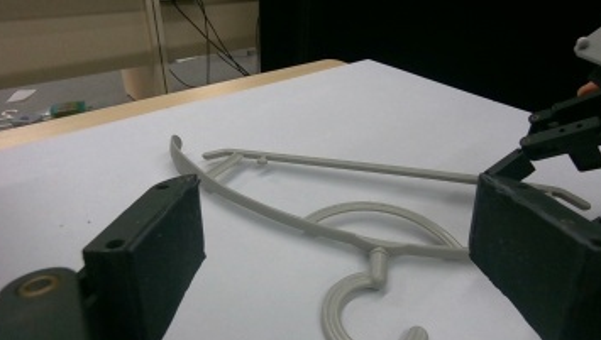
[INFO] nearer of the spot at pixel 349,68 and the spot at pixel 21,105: spot at pixel 349,68
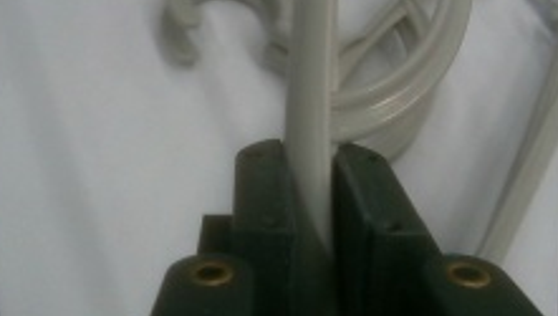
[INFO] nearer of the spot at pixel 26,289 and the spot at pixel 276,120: spot at pixel 26,289
